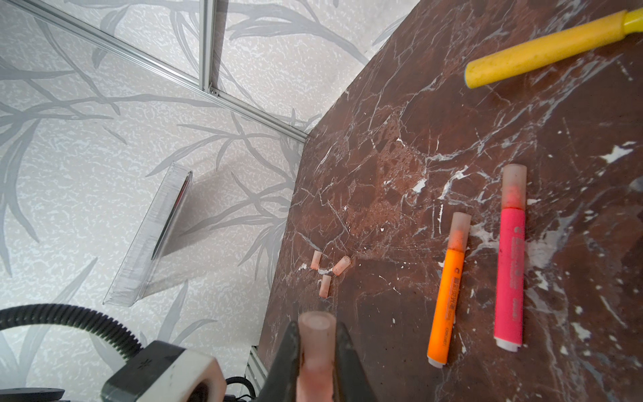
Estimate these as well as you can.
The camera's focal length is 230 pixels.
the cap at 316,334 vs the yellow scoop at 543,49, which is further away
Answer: yellow scoop
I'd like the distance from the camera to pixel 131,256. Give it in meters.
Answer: 0.539
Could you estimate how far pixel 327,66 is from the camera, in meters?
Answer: 0.642
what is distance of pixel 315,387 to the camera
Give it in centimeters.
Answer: 9.3
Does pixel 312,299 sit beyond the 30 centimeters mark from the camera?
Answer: yes
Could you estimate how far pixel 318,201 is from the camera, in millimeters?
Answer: 584
